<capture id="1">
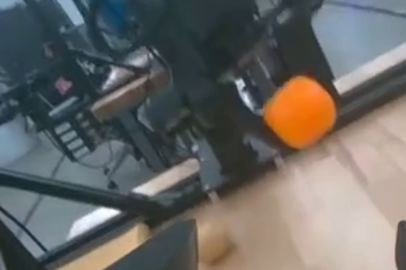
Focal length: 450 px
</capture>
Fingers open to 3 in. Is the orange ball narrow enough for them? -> Yes.
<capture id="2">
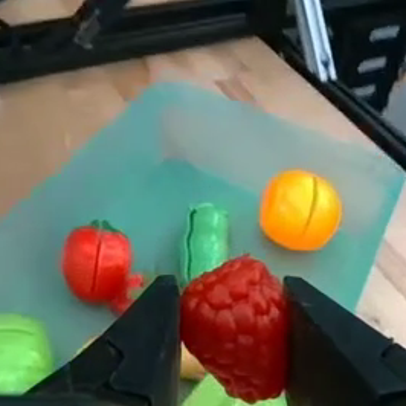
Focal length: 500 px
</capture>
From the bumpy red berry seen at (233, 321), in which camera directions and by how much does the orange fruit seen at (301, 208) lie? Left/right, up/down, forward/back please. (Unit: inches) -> 2.6 in right, 0.9 in up, 8.9 in forward.
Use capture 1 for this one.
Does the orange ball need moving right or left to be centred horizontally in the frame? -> Left.
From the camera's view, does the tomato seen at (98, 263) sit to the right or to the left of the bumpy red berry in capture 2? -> Left.
